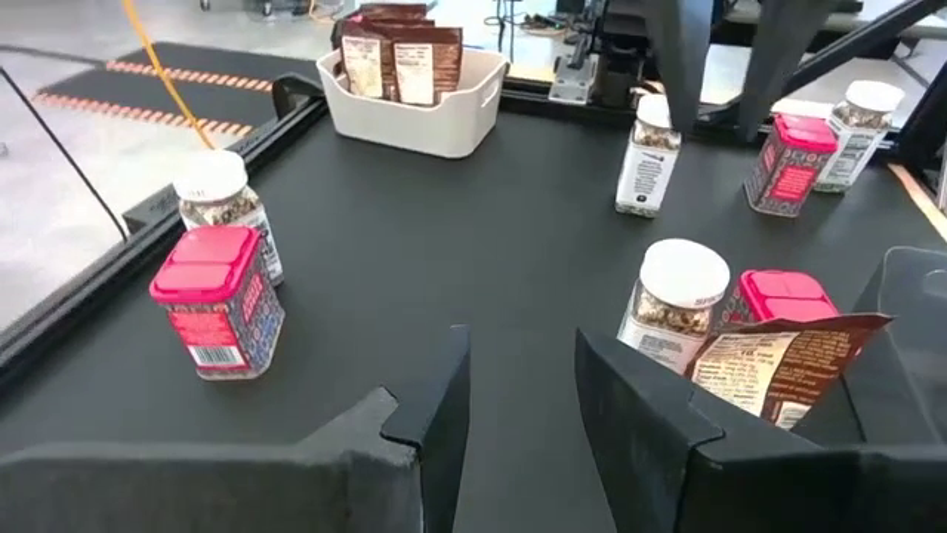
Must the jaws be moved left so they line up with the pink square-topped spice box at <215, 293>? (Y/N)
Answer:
Y.
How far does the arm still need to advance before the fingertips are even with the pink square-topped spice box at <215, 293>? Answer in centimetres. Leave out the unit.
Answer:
15.1
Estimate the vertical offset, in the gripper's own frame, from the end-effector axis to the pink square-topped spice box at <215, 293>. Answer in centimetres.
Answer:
down by 4.8
